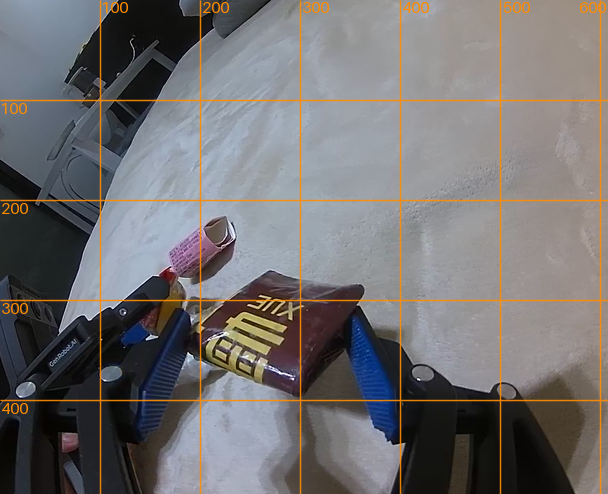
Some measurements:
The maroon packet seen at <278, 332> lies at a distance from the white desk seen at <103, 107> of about 1.315m.
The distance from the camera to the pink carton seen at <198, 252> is 0.239m.
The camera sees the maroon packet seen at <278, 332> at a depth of 0.102m.
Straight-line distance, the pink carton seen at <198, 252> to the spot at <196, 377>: 0.101m.
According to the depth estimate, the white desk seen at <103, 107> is 0.962m from the camera.
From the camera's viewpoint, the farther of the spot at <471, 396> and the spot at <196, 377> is the spot at <196, 377>.
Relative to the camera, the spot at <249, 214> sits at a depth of 0.261m.
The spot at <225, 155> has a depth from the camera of 0.341m.
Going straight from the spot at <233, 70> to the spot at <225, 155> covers 0.347m.
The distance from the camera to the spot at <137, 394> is 0.064m.
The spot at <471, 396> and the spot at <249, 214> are 0.223m apart.
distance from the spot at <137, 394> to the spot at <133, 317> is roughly 0.134m
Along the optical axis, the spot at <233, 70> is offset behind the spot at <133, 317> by 0.382m.
